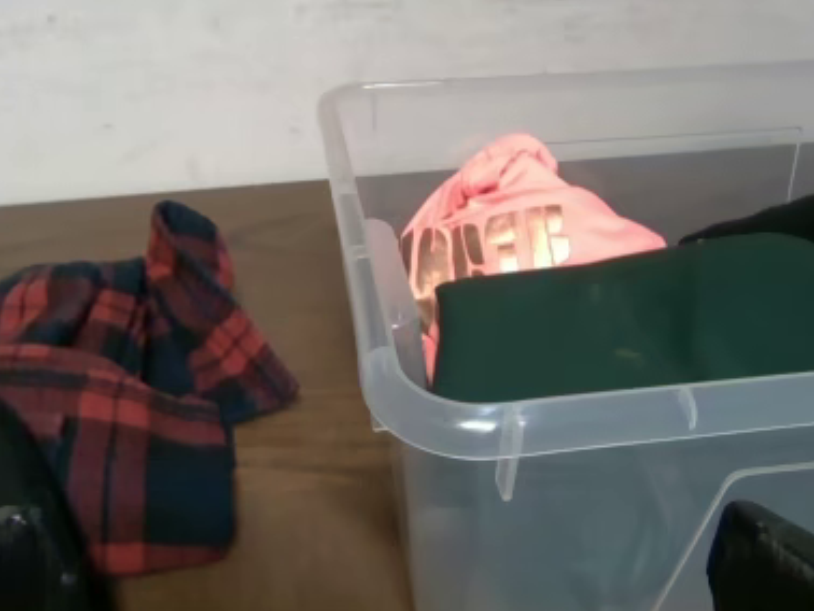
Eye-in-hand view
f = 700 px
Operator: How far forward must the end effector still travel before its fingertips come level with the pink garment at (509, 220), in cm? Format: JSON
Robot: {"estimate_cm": 27.7}
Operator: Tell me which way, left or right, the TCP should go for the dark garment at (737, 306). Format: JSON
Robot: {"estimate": "right"}
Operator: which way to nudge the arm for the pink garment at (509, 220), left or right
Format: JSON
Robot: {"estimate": "right"}
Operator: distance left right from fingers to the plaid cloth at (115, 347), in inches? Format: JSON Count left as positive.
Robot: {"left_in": 4.7}
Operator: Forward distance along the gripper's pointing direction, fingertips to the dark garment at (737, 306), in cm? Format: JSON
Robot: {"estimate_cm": 17.5}
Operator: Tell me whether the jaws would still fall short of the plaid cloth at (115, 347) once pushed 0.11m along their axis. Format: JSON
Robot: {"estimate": true}
